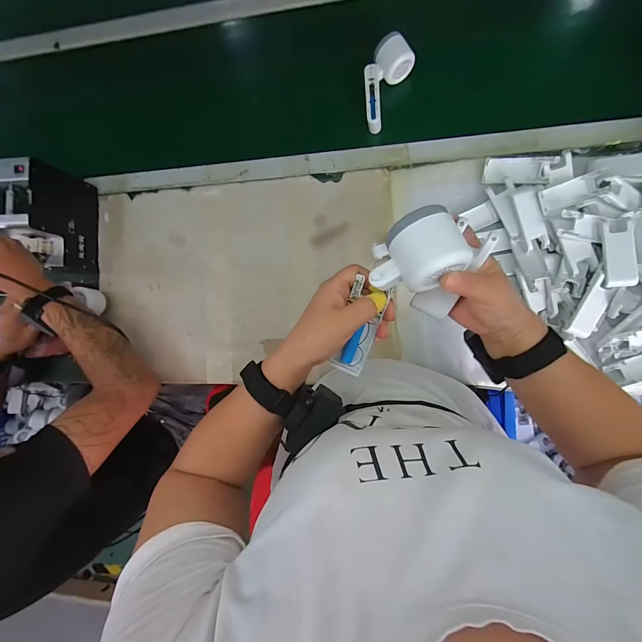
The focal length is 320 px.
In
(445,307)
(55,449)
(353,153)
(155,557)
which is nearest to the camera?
(155,557)

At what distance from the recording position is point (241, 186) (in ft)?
2.08

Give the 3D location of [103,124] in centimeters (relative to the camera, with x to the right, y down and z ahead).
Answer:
(-44.4, -40.2, 65.9)

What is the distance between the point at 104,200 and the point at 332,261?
0.50 m

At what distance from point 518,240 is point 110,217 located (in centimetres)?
78.5

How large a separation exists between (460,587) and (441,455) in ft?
0.26

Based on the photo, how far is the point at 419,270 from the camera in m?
0.27

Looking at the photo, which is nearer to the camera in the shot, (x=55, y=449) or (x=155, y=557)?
(x=155, y=557)

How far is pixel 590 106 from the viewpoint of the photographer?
55.6cm

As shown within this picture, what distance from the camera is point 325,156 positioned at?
0.61 m

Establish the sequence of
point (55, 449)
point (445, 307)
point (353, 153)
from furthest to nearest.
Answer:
point (353, 153) > point (55, 449) > point (445, 307)

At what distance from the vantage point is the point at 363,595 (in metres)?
0.17

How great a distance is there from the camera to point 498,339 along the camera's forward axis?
0.33m

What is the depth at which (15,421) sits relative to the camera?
3.649 feet

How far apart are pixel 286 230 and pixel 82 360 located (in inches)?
16.49

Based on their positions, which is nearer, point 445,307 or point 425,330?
point 445,307

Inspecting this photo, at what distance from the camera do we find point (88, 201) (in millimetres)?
654

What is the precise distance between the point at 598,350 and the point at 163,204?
82.0cm

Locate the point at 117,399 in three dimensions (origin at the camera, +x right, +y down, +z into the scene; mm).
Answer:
(-333, 128, 527)

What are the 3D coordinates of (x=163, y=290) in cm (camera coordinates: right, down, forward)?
(-32.4, -6.3, 66.2)

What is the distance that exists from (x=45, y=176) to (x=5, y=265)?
17.4 centimetres

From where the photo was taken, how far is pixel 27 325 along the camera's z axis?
23.78 inches

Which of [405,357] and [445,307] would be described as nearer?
[445,307]
